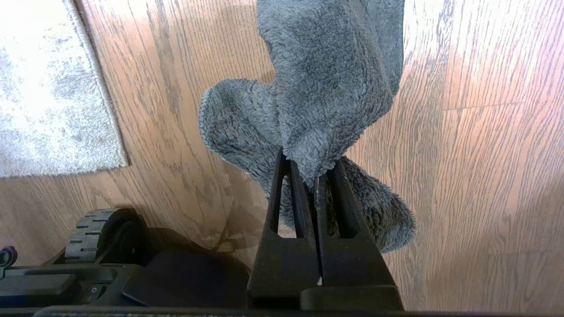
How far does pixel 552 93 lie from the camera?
1.421 ft

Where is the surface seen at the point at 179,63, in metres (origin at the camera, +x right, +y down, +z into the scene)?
(-0.155, -0.138, 0.429)

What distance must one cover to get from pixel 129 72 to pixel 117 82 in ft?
0.089

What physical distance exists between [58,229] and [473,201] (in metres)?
0.799

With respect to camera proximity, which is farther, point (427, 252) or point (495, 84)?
point (427, 252)

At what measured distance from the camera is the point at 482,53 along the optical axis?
415 mm

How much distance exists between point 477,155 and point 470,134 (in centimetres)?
4.3

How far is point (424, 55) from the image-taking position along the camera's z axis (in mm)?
418

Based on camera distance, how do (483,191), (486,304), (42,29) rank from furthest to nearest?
1. (486,304)
2. (483,191)
3. (42,29)

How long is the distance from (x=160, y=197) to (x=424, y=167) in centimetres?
47.8

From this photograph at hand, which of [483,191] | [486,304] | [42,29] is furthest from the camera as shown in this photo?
[486,304]

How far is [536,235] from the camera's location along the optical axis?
53.4 cm

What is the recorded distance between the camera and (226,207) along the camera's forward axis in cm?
52.8

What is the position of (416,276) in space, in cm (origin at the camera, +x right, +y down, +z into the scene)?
(28.3, 25.5, 58.6)

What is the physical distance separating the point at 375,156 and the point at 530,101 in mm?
250

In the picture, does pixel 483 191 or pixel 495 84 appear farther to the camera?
pixel 483 191

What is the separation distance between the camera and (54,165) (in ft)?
1.569

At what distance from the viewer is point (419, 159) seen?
0.483 m

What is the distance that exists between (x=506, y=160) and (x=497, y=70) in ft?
0.522

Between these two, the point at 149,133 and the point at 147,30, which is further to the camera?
the point at 149,133

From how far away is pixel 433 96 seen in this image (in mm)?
441

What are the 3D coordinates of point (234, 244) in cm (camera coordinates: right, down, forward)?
(-9.3, 17.8, 56.0)

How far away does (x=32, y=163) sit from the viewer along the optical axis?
48.4 cm
